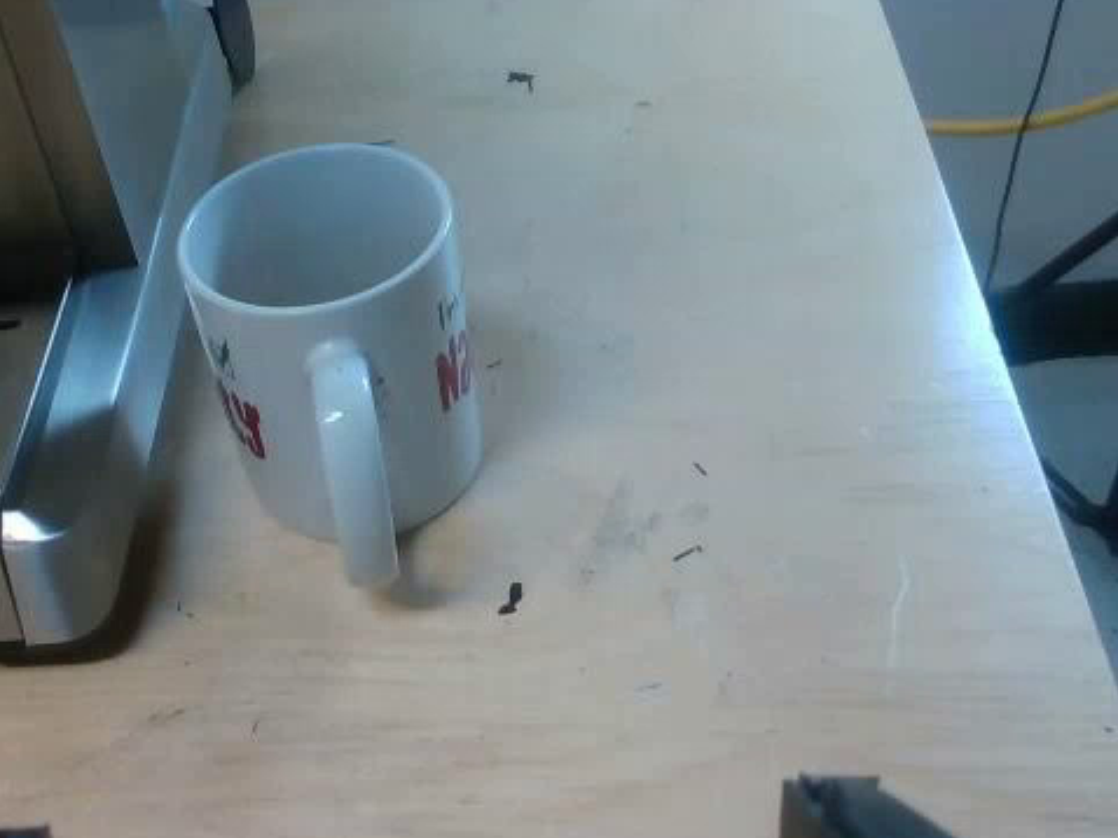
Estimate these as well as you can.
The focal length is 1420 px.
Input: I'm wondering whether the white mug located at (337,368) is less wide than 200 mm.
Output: yes
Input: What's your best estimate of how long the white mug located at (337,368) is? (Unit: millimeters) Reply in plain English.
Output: That's around 121 mm.
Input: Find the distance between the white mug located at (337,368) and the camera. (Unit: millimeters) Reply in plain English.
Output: Close to 389 mm.
